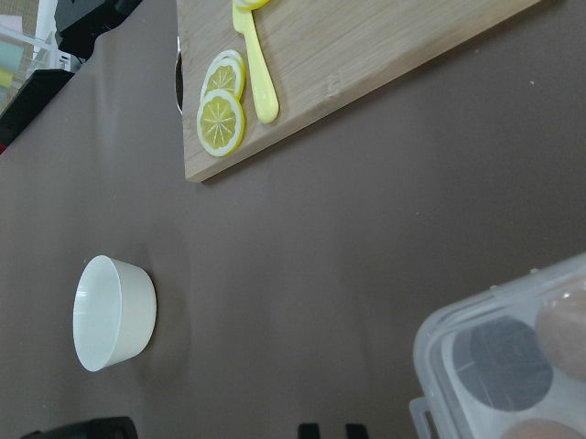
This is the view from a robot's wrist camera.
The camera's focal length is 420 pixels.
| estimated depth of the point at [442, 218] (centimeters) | 25.0 |
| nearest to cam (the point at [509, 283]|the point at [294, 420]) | point at [509, 283] |
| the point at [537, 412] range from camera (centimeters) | 17.8 |
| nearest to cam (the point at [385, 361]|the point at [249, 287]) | point at [385, 361] |
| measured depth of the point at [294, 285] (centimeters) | 32.2 |
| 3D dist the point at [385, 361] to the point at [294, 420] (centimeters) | 9.1 |
